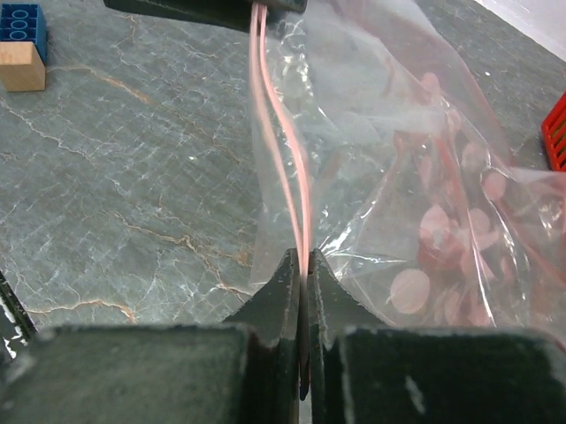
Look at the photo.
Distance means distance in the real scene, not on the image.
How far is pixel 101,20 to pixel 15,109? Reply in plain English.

Roughly 5.8 inches in a straight line.

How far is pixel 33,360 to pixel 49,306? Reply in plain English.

Roughly 10.7 inches in a straight line.

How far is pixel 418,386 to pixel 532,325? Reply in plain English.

Roughly 13.4 inches in a straight line.

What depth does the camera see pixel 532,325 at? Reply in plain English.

11.7 inches, roughly.

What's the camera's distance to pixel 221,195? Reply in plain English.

It's about 13.0 inches away.

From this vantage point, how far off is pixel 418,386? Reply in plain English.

Approximately 1.2 inches.

